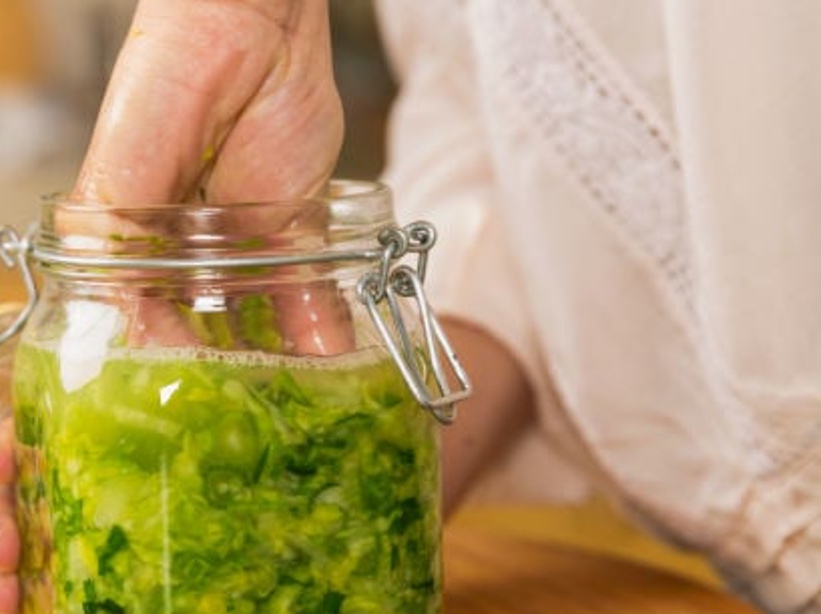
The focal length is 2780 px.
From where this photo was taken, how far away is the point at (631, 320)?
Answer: 0.857 meters.
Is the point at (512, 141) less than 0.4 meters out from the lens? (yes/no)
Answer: No.
